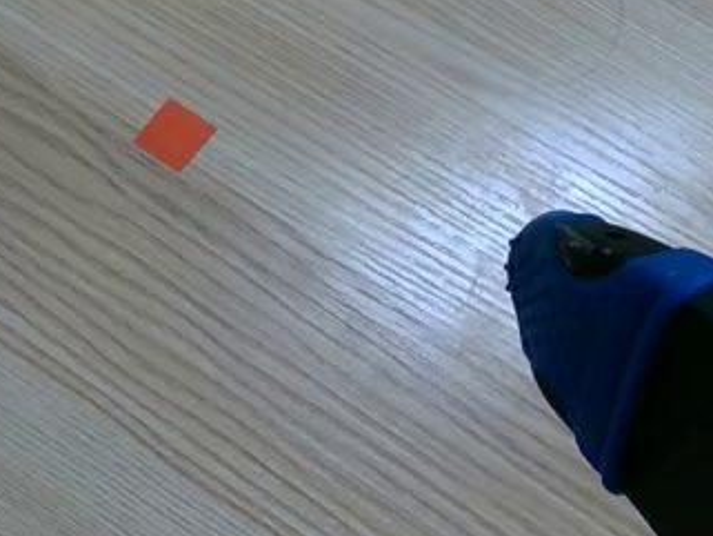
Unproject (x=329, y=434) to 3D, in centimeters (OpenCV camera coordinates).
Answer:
(-0.9, 5.1, 27.2)

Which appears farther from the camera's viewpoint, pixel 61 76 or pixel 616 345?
pixel 61 76

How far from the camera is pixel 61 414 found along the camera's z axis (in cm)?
25.4

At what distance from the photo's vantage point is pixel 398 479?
273 mm

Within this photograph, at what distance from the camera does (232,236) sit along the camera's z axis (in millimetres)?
281

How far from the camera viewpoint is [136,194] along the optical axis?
0.911 feet

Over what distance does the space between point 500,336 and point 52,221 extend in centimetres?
15.0

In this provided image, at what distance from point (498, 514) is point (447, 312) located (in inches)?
2.54

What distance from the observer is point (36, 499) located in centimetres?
24.7

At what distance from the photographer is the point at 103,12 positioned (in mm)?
292

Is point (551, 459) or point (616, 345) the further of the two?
point (551, 459)

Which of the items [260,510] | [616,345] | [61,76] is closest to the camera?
[616,345]

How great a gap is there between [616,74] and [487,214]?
3.16 inches

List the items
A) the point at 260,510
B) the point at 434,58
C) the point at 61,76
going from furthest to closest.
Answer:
the point at 434,58 → the point at 61,76 → the point at 260,510

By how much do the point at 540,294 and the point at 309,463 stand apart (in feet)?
0.554

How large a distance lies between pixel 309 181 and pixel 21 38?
4.33 inches

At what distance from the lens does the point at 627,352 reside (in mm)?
98

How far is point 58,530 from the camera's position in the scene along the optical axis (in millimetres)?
246

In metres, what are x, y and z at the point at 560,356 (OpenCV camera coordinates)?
(0.025, 0.011, 0.110)

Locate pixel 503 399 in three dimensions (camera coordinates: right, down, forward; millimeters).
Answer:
(46, 42, 288)

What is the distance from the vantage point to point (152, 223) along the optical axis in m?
0.276

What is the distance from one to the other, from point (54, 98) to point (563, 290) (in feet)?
0.724

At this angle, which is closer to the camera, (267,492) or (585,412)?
(585,412)
